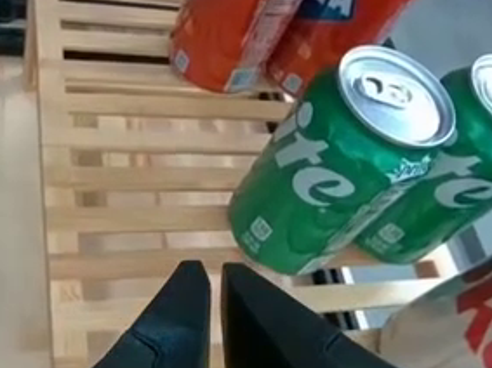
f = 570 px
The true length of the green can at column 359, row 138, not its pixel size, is 127 mm.
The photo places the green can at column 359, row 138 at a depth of 224 mm.
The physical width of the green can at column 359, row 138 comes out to 56 mm.
